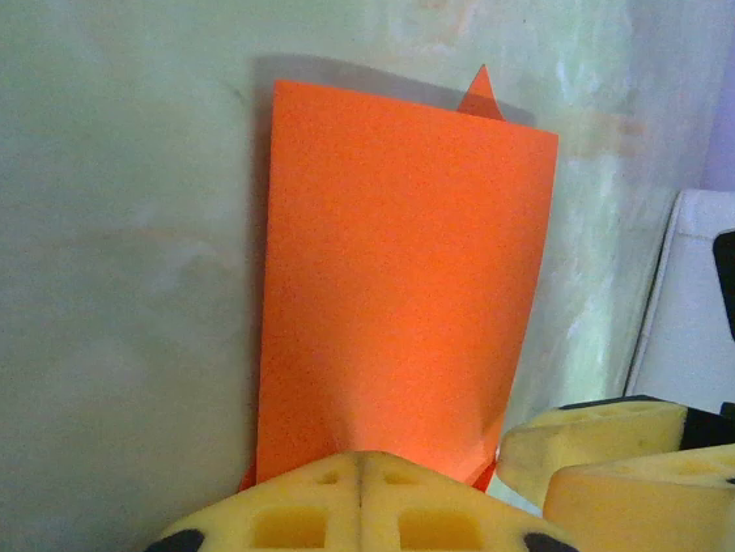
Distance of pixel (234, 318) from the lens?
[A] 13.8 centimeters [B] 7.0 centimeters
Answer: [B]
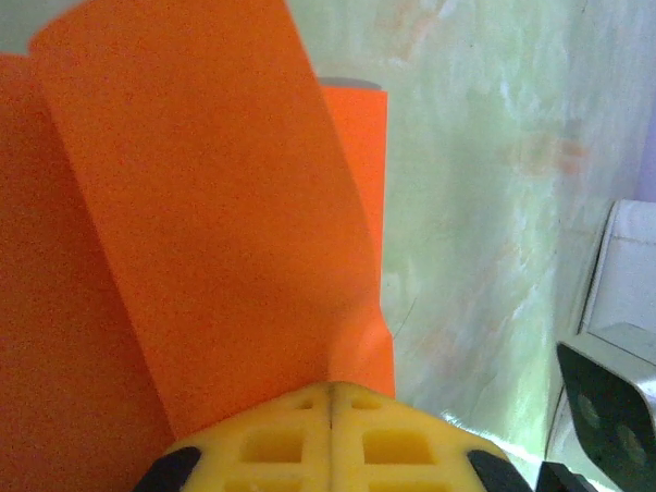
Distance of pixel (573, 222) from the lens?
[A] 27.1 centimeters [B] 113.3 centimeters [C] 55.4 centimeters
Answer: [A]
